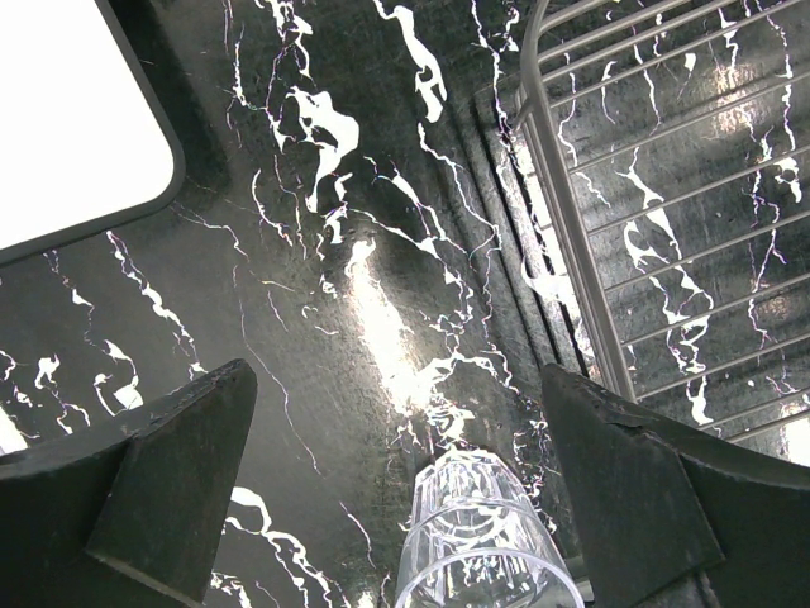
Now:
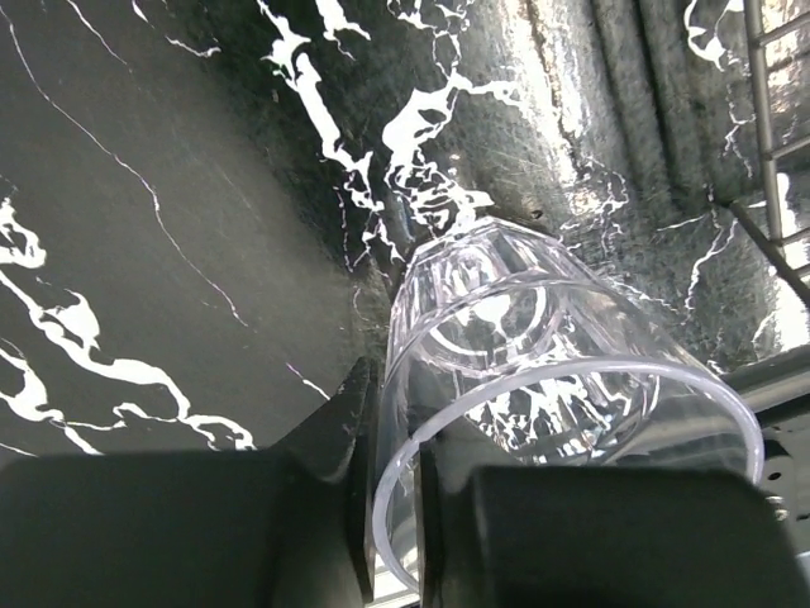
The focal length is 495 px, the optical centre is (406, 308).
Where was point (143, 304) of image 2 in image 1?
[262, 455]
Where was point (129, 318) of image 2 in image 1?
[251, 462]
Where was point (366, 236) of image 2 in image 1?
[400, 428]
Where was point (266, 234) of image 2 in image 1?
[343, 422]
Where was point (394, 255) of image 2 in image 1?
[415, 440]
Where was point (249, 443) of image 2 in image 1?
[303, 557]
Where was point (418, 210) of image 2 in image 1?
[431, 417]
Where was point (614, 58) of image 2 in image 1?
[539, 351]
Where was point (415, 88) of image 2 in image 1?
[434, 357]
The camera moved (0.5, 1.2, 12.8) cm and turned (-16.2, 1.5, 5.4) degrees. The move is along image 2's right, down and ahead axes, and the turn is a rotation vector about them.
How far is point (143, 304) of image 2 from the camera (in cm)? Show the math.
Match in image 1: (262, 455)
Lens distortion: small
Without the rotation = (262, 455) rotated by (16.2, -1.5, -5.4) degrees = (262, 324)
Disparity in x = 262 − 143 = 119 px
Pixels from centre = 262 − 406 = -144 px
Depth = (focal length × move right − pixels from centre × move ahead) ÷ disparity = (495 × 0.5 − (-144) × 12.8) ÷ 119 = (247.5 − (-1843.2)) ÷ 119 = 2090.7 ÷ 119 = 17.6 cm
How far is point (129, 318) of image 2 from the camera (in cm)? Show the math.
Match in image 1: (251, 462)
Lens distortion: small
Without the rotation = (251, 462) rotated by (16.2, -1.5, -5.4) degrees = (253, 332)
Disparity in x = 253 − 129 = 124 px
Pixels from centre = 253 − 406 = -153 px
Depth = (focal length × move right − pixels from centre × move ahead) ÷ disparity = (495 × 0.5 − (-153) × 12.8) ÷ 124 = (247.5 − (-1958.4)) ÷ 124 = 2205.9 ÷ 124 = 17.8 cm
